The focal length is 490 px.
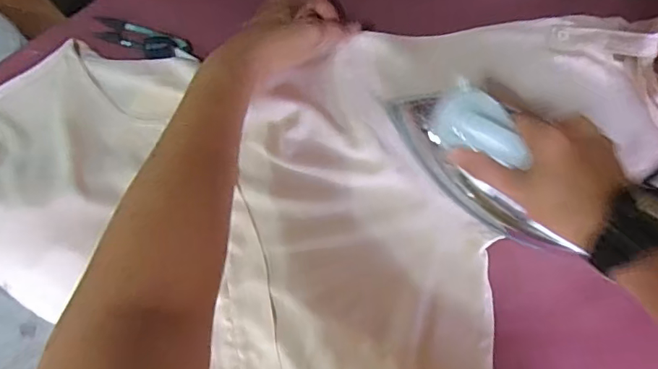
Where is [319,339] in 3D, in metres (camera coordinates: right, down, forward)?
(-0.009, 0.163, 0.503)

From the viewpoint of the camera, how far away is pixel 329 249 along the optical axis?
1.650 ft

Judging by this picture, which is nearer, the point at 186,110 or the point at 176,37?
the point at 186,110

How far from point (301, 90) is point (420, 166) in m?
0.140

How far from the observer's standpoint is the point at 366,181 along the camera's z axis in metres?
0.493

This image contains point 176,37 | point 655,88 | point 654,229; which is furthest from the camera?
point 176,37

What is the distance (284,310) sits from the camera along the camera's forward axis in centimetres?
50.5

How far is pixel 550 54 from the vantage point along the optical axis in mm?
481

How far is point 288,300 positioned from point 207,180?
0.224 metres

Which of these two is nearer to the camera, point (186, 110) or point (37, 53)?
point (186, 110)

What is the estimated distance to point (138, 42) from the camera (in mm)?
511

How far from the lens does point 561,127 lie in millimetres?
346

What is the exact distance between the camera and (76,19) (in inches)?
20.69

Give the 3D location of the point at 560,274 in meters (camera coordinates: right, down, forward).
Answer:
(0.244, 0.096, 0.501)

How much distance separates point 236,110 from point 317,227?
17.3 centimetres

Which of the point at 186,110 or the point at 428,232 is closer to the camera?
the point at 186,110

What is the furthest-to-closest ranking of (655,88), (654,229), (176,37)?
(176,37) > (655,88) > (654,229)

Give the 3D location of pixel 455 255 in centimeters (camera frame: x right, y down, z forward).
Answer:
(12.8, 7.3, 48.7)

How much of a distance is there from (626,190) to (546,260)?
0.641 feet

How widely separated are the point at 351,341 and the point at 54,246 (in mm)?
308

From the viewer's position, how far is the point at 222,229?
328 millimetres

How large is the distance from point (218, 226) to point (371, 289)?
224 millimetres

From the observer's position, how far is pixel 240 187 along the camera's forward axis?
503 mm
